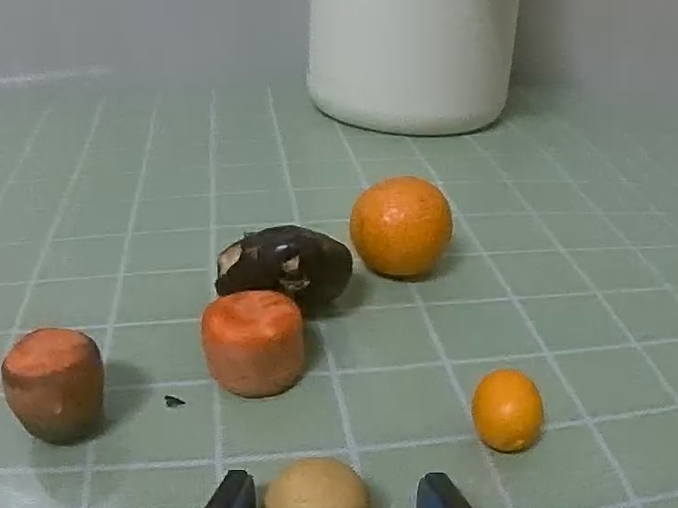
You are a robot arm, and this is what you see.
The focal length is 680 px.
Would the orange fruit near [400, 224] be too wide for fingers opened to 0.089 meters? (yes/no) no
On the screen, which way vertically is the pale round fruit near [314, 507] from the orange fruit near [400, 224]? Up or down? down
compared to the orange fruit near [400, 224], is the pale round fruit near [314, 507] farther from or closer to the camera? closer
